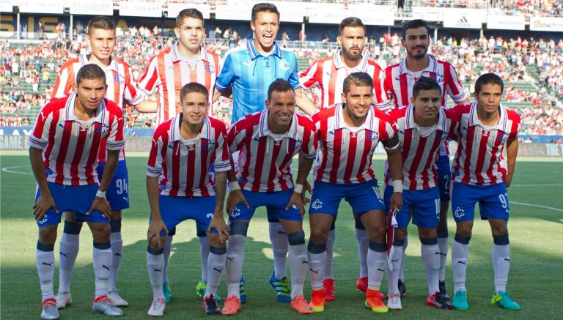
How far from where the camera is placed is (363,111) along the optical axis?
5660 millimetres

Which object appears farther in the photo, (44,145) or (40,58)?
(40,58)

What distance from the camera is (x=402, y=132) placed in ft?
19.5

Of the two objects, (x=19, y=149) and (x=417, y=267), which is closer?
(x=417, y=267)

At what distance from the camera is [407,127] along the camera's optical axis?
19.4 ft

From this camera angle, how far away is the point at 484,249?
28.1 feet

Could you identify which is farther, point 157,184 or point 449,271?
point 449,271

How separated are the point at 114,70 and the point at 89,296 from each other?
206cm

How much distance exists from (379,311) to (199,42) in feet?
9.62

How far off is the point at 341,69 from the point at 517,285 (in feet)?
8.77

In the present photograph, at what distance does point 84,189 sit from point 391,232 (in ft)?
8.44

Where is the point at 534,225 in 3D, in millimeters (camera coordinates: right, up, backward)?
(3951, -1029, -10508)

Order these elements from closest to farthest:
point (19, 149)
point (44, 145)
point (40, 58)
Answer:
point (44, 145)
point (19, 149)
point (40, 58)

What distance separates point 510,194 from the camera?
49.4 ft

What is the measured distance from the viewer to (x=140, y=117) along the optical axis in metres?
31.5

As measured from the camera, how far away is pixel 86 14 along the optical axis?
3975cm

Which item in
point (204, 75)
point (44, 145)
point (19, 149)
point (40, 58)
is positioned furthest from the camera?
point (40, 58)

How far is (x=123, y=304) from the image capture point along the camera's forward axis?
5629 mm

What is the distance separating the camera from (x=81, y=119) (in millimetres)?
5383

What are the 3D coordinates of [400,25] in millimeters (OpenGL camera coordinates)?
(7566, 8567, -42781)

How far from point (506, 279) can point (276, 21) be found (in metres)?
3.10

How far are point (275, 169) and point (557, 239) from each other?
5330mm

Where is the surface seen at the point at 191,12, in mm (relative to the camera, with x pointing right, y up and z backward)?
(-832, 1372, -6242)
